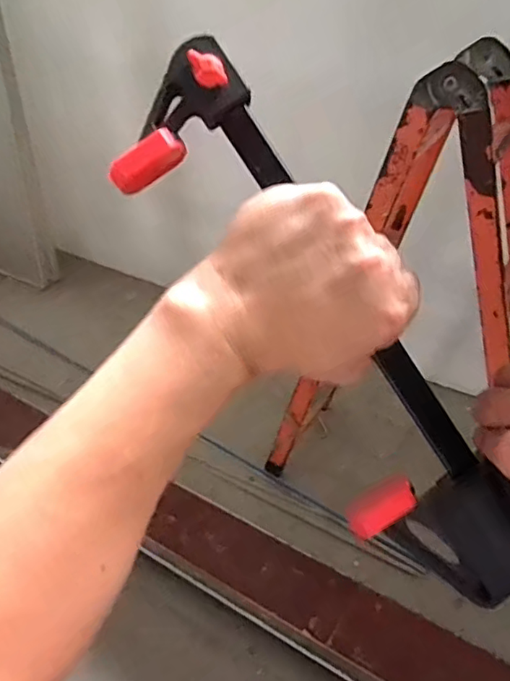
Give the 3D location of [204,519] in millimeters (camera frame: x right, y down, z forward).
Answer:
(-160, 571, 1766)

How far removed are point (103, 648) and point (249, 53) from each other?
2.147 metres

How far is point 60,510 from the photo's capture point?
247 millimetres

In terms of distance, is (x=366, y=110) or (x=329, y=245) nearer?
(x=329, y=245)

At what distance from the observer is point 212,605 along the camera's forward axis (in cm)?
163.7

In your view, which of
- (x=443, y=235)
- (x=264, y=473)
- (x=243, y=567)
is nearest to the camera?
(x=243, y=567)

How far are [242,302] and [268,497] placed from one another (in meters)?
1.858

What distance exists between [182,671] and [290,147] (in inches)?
77.86

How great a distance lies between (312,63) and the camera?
2138 mm

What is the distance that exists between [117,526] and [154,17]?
2564mm

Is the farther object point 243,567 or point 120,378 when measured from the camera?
point 243,567

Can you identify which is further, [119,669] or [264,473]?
[264,473]

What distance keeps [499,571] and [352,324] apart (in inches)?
6.74

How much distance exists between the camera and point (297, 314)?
0.876ft

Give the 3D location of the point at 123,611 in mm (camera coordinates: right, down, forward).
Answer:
(-375, 777, 1589)

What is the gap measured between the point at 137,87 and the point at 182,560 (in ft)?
6.694

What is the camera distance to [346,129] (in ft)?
7.250

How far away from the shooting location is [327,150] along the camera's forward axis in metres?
2.299

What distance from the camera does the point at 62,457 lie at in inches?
9.92

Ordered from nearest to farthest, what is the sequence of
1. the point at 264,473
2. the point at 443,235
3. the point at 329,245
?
the point at 329,245 < the point at 264,473 < the point at 443,235

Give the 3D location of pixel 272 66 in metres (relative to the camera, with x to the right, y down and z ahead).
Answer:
(0.074, -1.079, 2.241)

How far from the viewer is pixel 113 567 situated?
26.7 centimetres

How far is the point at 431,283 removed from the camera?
97.72 inches
